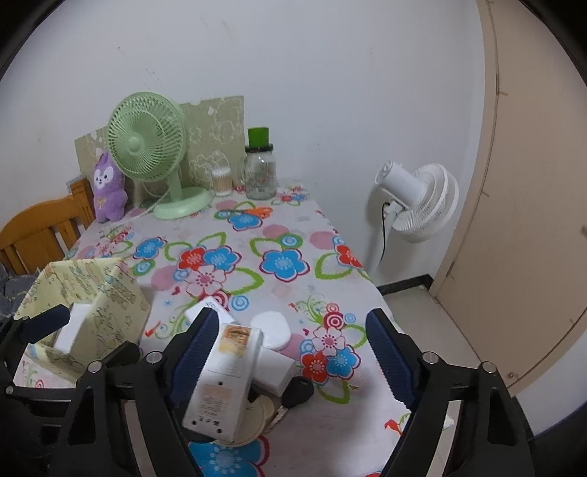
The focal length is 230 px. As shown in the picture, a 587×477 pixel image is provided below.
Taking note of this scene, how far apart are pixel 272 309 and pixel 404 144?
2.528 feet

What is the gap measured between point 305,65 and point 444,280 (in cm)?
127.7

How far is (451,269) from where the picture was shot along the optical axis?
3.447 feet

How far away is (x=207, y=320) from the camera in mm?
98

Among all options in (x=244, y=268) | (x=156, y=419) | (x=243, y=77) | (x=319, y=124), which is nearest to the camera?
(x=156, y=419)

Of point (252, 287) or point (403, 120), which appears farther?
point (403, 120)

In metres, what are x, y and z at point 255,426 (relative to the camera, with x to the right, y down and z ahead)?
(-0.035, 0.166, 0.164)

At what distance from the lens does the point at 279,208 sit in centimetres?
53.2

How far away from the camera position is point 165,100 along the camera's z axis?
0.320 m

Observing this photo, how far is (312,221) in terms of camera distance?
0.485m

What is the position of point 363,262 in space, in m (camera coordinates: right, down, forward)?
(0.335, 0.053, 1.013)

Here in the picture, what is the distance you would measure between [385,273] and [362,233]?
348 millimetres

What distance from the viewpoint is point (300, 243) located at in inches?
16.46

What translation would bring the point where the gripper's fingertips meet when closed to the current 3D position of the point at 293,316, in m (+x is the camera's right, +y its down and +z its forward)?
(0.001, 0.048, 0.154)

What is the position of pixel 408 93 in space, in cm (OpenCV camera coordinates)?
(41.4, -56.1, 57.7)

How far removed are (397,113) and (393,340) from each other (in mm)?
821

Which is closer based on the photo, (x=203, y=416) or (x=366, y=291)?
(x=203, y=416)

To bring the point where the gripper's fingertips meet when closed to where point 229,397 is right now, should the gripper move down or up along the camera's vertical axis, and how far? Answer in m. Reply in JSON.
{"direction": "down", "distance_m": 0.085}

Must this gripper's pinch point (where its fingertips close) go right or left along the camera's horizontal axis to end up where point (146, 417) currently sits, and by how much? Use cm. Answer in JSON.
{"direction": "left", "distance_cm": 4.2}

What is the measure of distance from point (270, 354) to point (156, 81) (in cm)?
71.9

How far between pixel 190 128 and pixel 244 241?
410 millimetres

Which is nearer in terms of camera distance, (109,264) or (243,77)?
(109,264)

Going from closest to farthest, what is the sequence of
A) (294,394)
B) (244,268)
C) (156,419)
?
1. (156,419)
2. (294,394)
3. (244,268)

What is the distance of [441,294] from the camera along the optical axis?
1133 mm

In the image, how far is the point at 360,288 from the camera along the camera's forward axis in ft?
1.059

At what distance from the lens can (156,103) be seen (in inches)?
12.40

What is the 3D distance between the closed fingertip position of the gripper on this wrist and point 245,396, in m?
0.103
